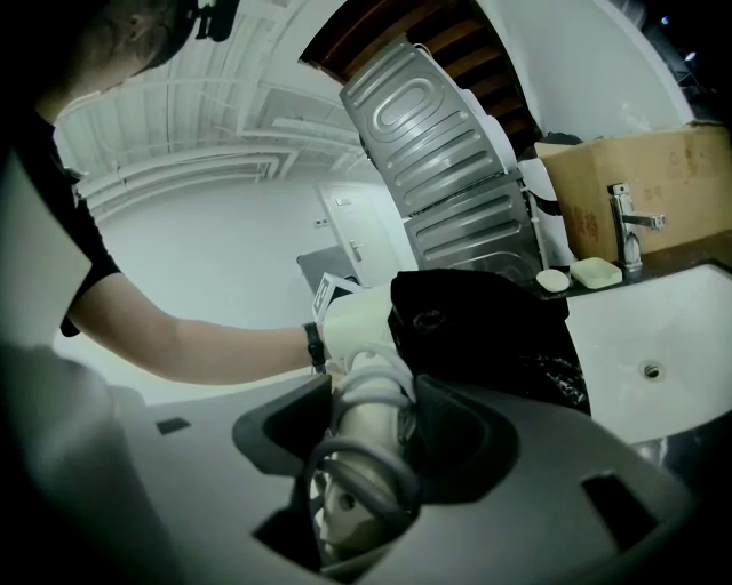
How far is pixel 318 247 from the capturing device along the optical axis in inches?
82.86

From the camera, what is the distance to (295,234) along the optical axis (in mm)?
1920

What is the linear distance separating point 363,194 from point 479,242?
2789 millimetres

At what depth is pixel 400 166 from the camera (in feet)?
2.138

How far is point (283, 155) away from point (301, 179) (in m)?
0.499

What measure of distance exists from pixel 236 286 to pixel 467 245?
1.870 m

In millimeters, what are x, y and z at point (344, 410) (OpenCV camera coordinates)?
(-14, 59, 75)

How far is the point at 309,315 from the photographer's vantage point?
1.872 metres

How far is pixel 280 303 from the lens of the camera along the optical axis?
1682 millimetres

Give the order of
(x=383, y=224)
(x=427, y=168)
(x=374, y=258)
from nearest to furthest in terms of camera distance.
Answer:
(x=427, y=168)
(x=374, y=258)
(x=383, y=224)

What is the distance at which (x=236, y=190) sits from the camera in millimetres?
1470

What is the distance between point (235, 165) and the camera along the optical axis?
51.86 inches

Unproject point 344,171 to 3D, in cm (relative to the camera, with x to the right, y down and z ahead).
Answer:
(-47.7, -203.7, 256.5)

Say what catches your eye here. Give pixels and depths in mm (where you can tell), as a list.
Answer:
- handle (356, 251): 2509 mm
- black bag (482, 325)

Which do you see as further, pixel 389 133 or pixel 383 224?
pixel 383 224

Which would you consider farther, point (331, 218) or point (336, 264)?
point (331, 218)

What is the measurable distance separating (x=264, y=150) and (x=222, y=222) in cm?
85.9

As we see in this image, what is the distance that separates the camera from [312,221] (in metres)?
2.102
